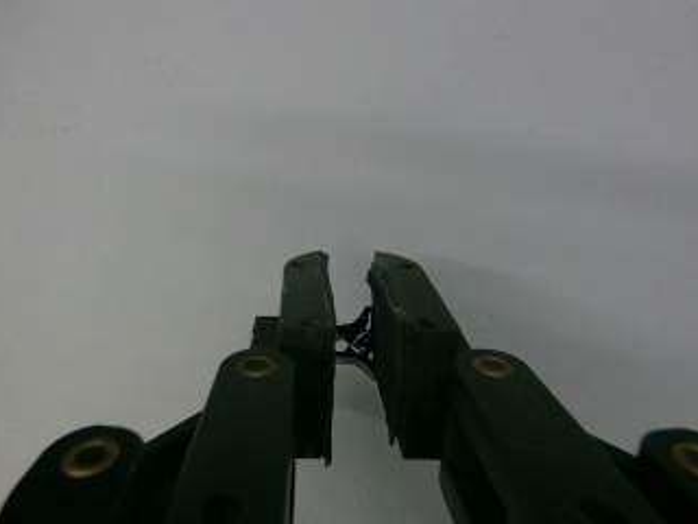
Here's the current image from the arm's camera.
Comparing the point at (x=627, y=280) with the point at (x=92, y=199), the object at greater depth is the point at (x=92, y=199).
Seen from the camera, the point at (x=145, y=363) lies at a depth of 0.131 meters.
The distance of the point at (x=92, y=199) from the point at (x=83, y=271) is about 0.025 meters.
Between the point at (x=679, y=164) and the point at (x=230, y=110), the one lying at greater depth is the point at (x=230, y=110).
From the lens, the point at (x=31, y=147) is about 0.160 meters away.
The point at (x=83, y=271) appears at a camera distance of 0.142 meters.
